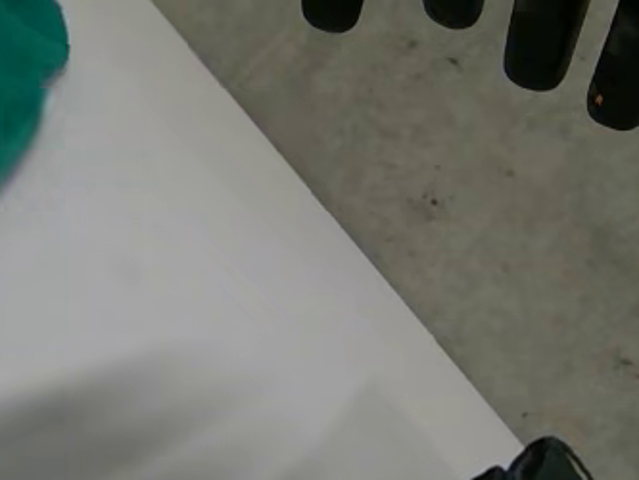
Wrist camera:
Comparing how far the spot at column 64, row 413 and the spot at column 382, row 89 are from the camera, the farther is the spot at column 382, row 89.
Of the spot at column 355, row 91 and the spot at column 66, row 417, the more remote from the camera is the spot at column 355, row 91.
From the spot at column 382, row 89 to the spot at column 66, row 417 it is 477 mm.
The estimated depth of the spot at column 444, row 321 from the camera is 656 mm.
Measured from the camera, the spot at column 471, row 271 is 647 mm away.
The camera sees the spot at column 309, row 166 at a depth of 698 mm.
